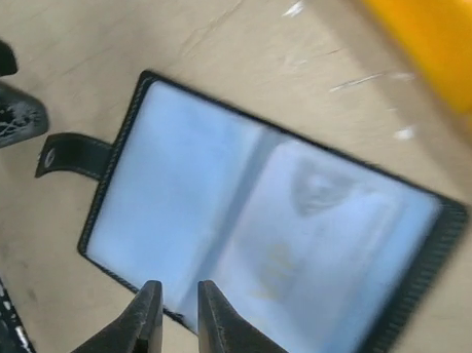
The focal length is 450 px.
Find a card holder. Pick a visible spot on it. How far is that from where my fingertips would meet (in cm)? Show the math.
Where the fingertips would meet: at (179, 289), depth: about 15.0 cm
Card holder: at (234, 204), depth: about 20.0 cm
Forward = object depth - fingertip depth = 20.0 - 15.0 = 5.0 cm
Right of the fingertips: about 2.4 cm
Down from the fingertips: about -3.3 cm
Distance = sqrt(forward^2 + right^2 + down^2) = sqrt(5.0^2 + 2.4^2 + (-3.3)^2) = 6.5 cm
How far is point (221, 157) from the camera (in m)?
0.201
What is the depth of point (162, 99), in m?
0.212
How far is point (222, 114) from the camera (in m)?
0.201
